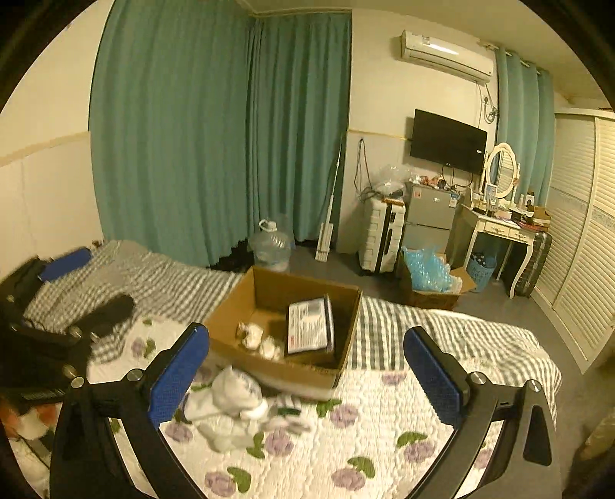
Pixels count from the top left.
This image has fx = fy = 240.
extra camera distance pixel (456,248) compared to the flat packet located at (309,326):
1.4 metres
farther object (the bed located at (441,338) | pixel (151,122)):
pixel (151,122)
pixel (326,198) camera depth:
2.1 metres
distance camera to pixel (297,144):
2.0 metres
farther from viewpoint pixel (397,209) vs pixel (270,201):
pixel (270,201)
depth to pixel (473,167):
1.6 metres
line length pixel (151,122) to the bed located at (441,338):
1.5 metres
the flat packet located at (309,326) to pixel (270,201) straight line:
2.0 metres
